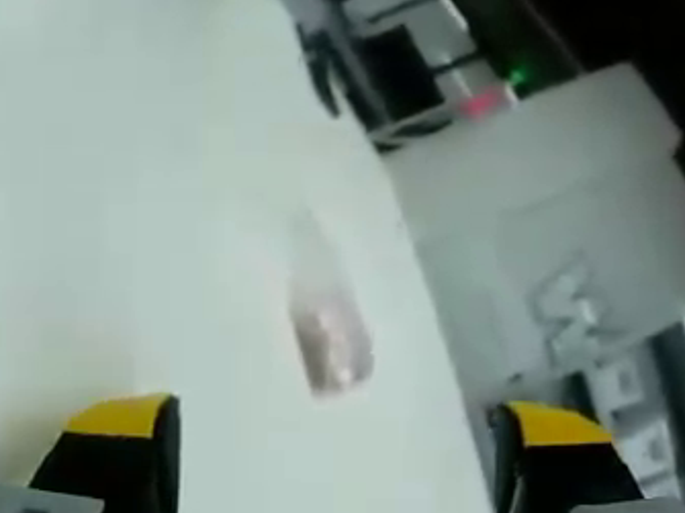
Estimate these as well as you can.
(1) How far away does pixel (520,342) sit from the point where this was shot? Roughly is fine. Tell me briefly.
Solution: 246 cm, roughly.
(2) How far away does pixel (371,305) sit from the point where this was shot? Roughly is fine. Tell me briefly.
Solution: 46 cm, roughly.
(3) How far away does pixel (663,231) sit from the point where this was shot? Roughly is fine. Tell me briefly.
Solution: 227 cm, roughly.
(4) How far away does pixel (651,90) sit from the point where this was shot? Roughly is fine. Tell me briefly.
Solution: 238 cm, roughly.
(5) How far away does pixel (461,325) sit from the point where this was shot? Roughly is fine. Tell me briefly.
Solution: 259 cm, roughly.
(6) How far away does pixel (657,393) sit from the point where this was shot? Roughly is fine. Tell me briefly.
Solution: 196 cm, roughly.
